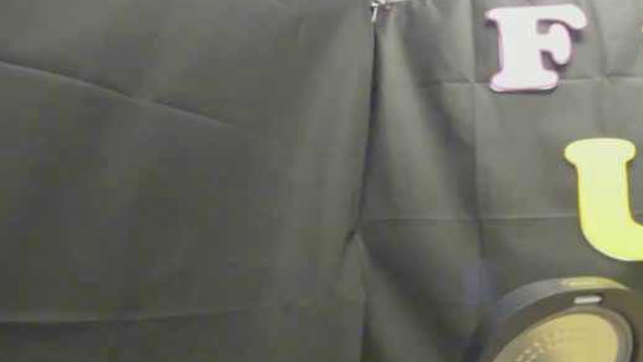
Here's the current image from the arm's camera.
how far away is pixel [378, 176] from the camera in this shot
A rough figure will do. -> Maybe 1.07 meters.
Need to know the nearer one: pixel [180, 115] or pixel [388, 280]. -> Looks like pixel [180, 115].
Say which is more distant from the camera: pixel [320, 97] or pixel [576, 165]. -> I'd go with pixel [320, 97].
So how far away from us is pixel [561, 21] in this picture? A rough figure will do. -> 0.96 meters.
